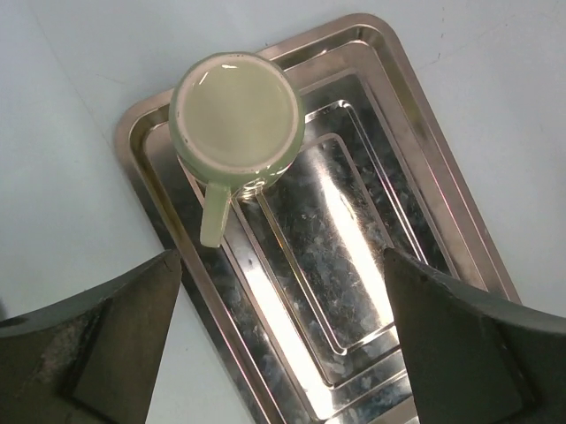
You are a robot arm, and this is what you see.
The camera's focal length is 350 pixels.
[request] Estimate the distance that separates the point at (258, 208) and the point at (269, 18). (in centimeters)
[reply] Around 16.7 cm.
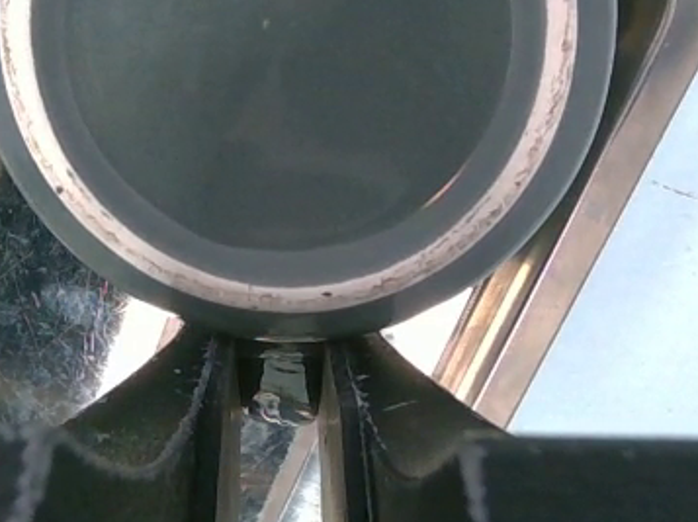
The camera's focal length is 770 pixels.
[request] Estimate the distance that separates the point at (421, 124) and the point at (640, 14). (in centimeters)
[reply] Around 9.7 cm.
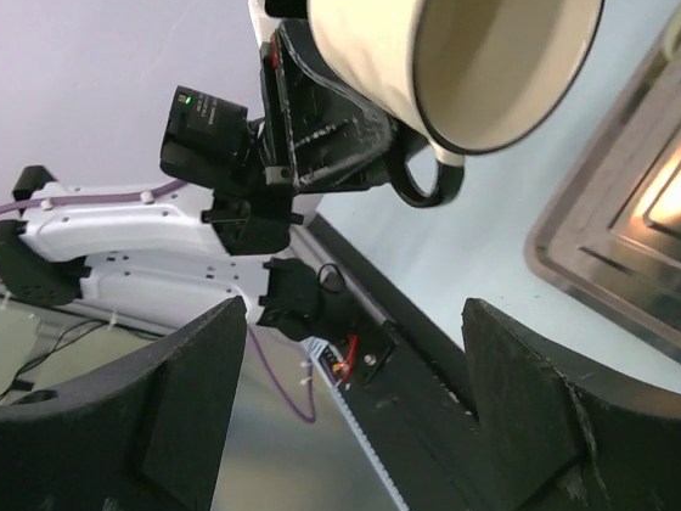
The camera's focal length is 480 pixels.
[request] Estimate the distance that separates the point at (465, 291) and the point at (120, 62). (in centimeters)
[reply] Around 57.4 cm.
